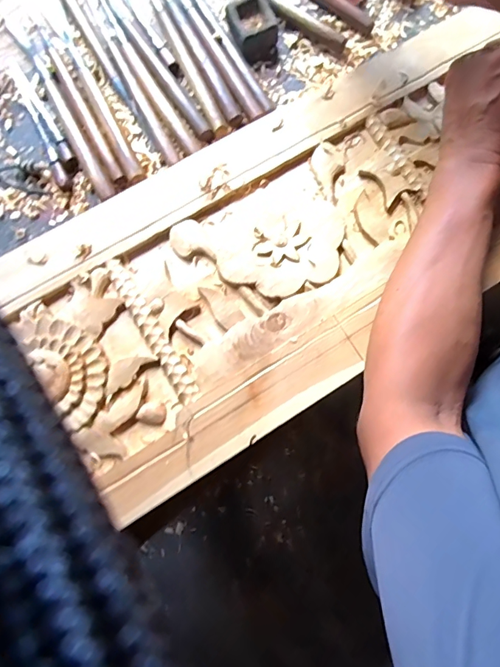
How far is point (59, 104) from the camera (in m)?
0.461
